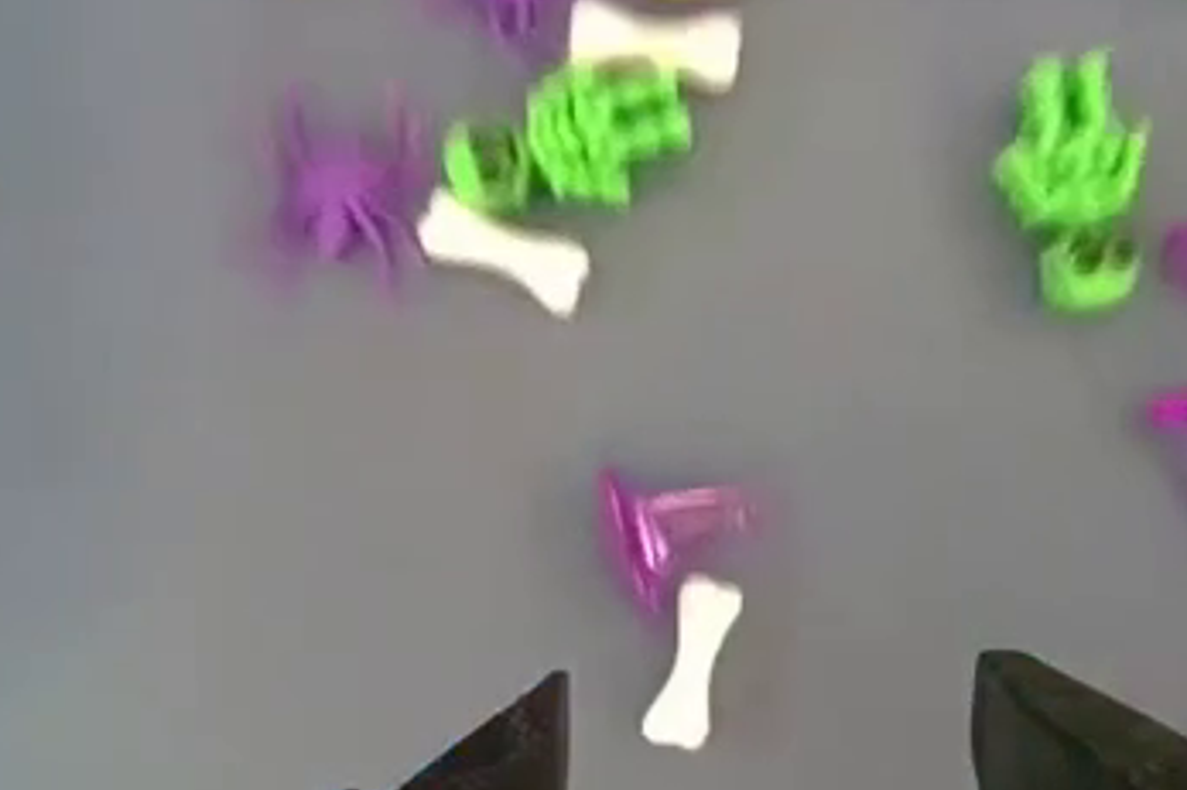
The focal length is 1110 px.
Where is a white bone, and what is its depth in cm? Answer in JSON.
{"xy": [689, 658], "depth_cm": 16.2}
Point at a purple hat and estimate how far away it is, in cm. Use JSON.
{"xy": [658, 528], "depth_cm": 16.1}
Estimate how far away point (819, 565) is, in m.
0.164
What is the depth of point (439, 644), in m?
0.166
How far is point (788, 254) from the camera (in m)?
0.163
